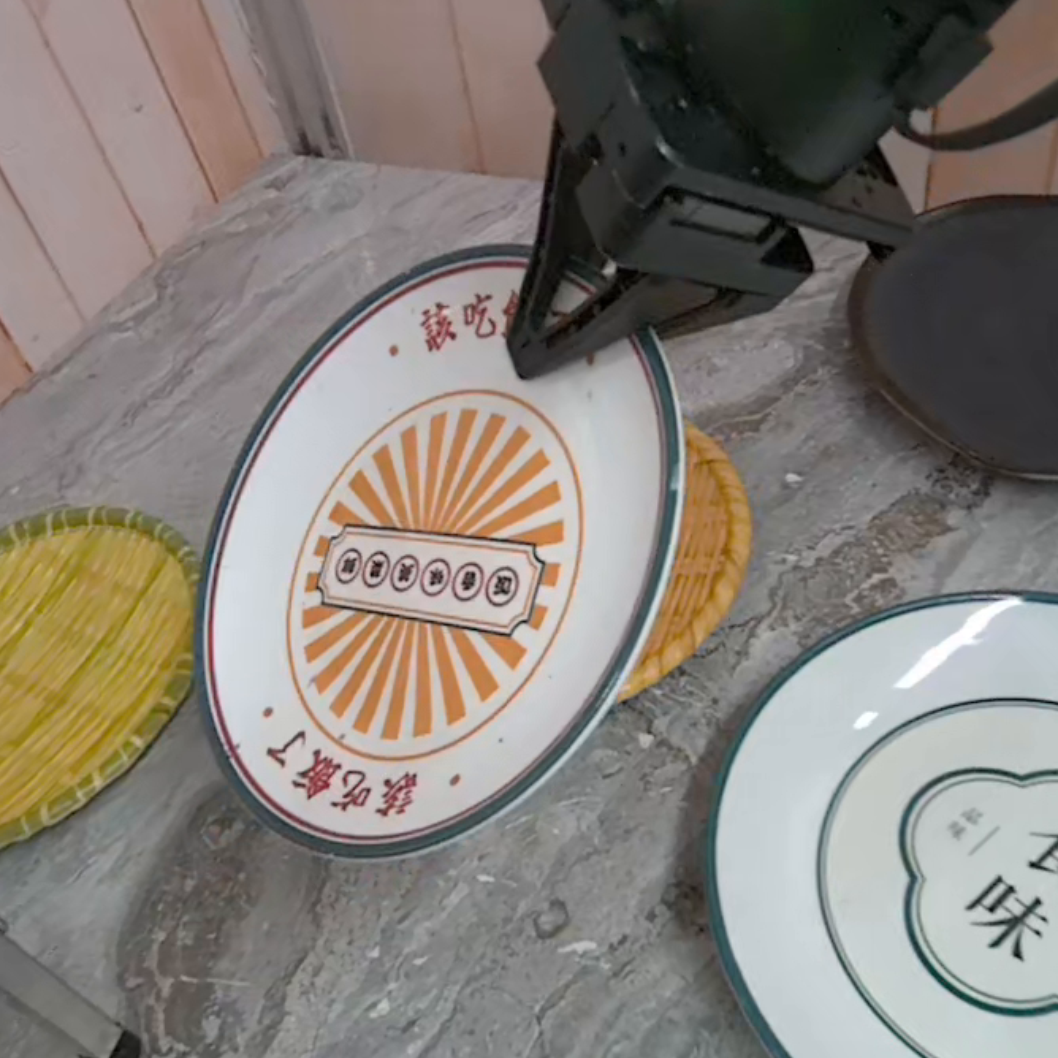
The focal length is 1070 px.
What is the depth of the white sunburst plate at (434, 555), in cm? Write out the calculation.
Physical size ≈ 14.4 cm
Opposite edges: (294, 836), (527, 381)
Apparent size = √((527 − 294)² + (836 − 381)²) = 511 px
Depth = focal length × physical size ÷ apparent size = 1070 × 14.4 ÷ 511 = 30.2 cm
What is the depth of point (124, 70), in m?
0.669
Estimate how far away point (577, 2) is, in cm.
24.2
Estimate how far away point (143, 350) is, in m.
0.628
